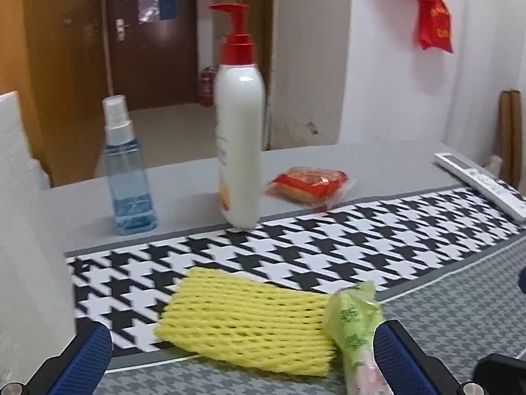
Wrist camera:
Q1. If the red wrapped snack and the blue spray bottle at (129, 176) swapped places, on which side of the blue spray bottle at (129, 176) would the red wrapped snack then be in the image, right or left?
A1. left

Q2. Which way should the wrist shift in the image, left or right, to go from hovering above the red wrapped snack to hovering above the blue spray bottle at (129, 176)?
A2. left

